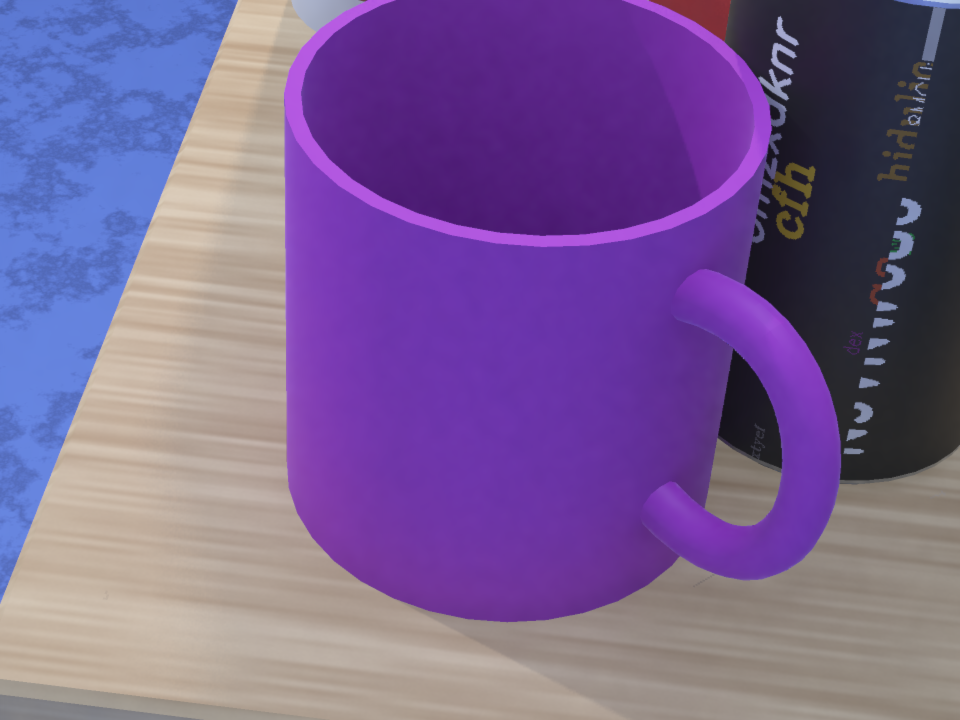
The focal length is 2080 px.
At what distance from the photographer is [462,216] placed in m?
0.442

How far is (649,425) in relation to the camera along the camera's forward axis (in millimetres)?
378

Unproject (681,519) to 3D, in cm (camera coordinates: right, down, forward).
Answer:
(3.8, 3.0, 38.9)

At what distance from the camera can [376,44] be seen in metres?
0.402

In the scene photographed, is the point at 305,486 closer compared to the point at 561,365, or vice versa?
the point at 561,365

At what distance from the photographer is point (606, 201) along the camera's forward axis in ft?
1.424

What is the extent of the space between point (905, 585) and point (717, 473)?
4.6 cm

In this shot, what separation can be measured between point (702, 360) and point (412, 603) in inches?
2.96

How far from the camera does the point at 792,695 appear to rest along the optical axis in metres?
0.391

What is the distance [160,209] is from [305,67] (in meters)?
0.126

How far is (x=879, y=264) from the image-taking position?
39.3 centimetres

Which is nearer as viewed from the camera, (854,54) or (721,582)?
(854,54)

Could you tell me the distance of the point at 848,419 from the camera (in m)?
0.419

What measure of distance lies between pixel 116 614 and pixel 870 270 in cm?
15.8

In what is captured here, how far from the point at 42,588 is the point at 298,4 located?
21.8 centimetres

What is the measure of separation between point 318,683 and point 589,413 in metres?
0.073

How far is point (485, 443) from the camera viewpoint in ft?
1.218

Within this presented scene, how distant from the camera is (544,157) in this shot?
0.433 metres

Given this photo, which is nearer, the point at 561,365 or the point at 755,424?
the point at 561,365

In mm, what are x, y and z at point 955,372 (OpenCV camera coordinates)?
(96, 3, 418)

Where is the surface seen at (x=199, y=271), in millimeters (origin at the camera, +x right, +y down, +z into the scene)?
(-65, -20, 479)
